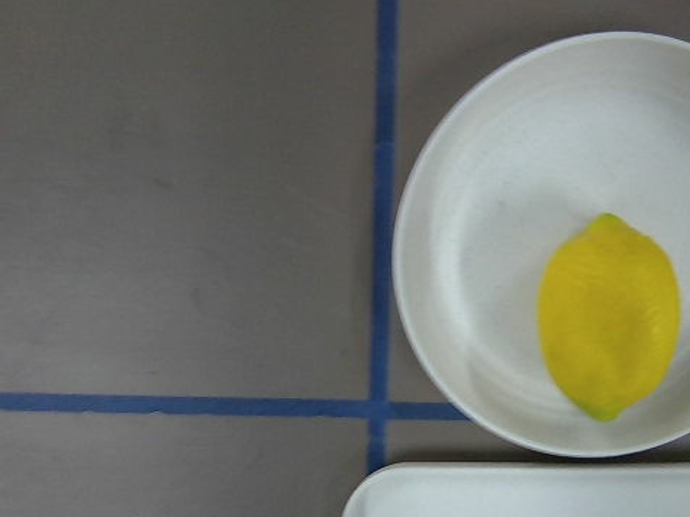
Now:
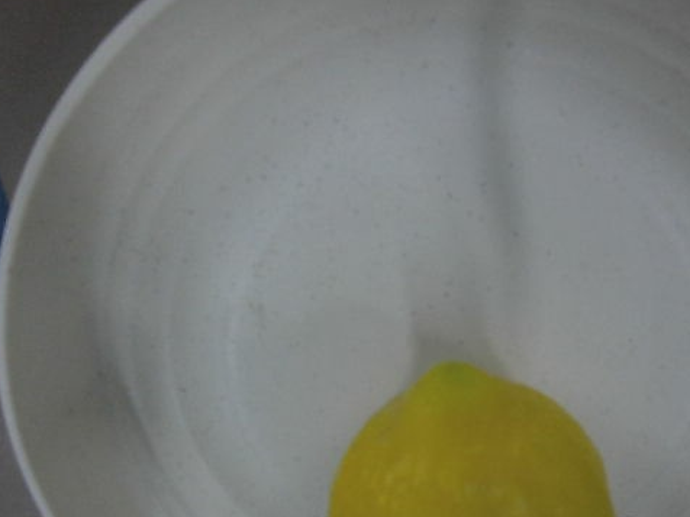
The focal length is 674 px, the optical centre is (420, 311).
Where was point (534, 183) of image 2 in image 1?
[638, 165]
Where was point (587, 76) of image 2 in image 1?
[669, 121]
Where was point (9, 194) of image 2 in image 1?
[396, 133]
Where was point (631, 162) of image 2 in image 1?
[682, 162]
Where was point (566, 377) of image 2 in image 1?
hidden
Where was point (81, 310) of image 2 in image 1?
[430, 188]
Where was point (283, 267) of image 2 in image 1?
[517, 186]
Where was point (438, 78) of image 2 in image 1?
[606, 112]
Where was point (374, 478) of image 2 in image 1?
[572, 264]
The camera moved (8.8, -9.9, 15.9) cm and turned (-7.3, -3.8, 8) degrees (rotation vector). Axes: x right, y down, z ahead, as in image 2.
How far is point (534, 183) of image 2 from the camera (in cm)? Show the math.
Match in image 1: (638, 165)
Lens distortion: small
Corrected for the turn = (638, 165) rotated by (7.3, 3.8, -8) degrees = (668, 33)
Disparity in y = 33 - 183 = -150 px
Pixels from centre = 33 - 311 = -278 px
Depth = (focal length · move down - pixels from centre · move ahead) / disparity = (674 · (-9.9) - (-278) · 15.9) / (-150) = (-6672.6 - (-4420.2)) / (-150) = -2252.4 / (-150) = 15.0 cm
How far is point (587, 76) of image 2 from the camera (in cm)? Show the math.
Match in image 1: (669, 121)
Lens distortion: small
Corrected for the turn = (669, 121) rotated by (7.3, 3.8, -8) degrees = (697, -22)
Disparity in x = 697 - 587 = 110 px
Pixels from centre = 697 - 420 = 277 px
Depth = (focal length · move right - pixels from centre · move ahead) / disparity = (674 · 8.8 - 277 · 15.9) / 110 = (5931.2 - 4404.3) / 110 = 1526.9 / 110 = 13.9 cm
